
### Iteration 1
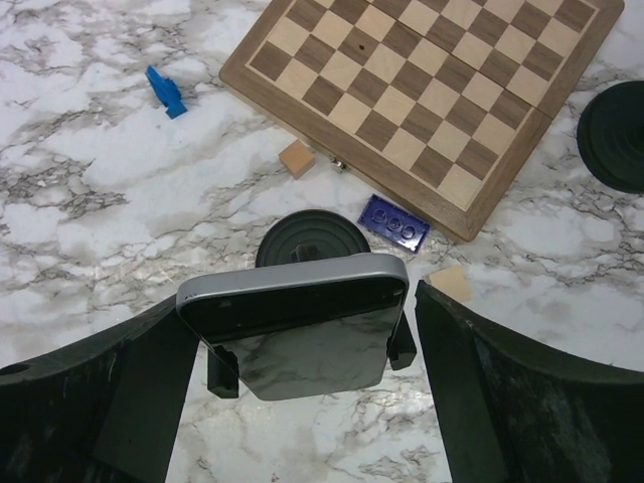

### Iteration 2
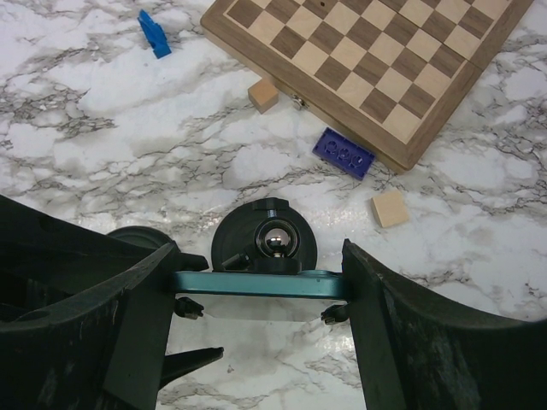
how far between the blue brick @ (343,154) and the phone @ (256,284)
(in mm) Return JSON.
{"answer_mm": 284}

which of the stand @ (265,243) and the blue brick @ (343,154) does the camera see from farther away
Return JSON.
{"answer": "blue brick"}

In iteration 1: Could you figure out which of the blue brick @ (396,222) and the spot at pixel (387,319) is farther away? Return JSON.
{"answer": "blue brick @ (396,222)"}

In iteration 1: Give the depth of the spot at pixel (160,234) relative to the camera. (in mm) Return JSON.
{"answer_mm": 388}

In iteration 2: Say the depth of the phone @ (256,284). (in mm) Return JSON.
{"answer_mm": 118}

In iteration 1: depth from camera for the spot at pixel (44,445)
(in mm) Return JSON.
{"answer_mm": 66}

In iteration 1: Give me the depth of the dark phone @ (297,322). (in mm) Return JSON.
{"answer_mm": 128}

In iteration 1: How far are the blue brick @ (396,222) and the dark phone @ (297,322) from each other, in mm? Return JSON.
{"answer_mm": 267}

